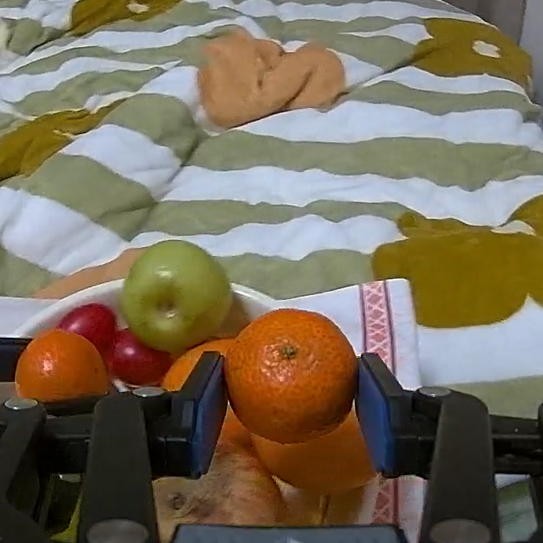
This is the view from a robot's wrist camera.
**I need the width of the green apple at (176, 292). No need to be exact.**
Approximately 5 cm

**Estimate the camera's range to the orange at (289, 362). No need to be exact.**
Approximately 13 cm

